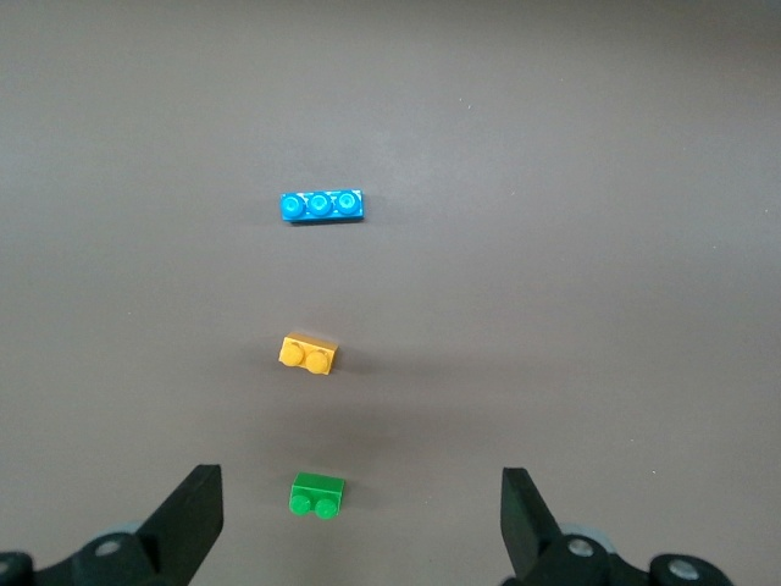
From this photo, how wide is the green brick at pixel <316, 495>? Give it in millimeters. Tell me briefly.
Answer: Something like 64 millimeters.
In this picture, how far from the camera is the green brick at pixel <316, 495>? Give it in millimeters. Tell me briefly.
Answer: Estimated at 585 millimeters.
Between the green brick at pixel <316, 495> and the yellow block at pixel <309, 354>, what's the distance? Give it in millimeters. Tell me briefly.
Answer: About 179 millimeters.
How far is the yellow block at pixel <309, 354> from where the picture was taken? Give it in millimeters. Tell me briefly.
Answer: The yellow block at pixel <309, 354> sits about 561 millimeters away.
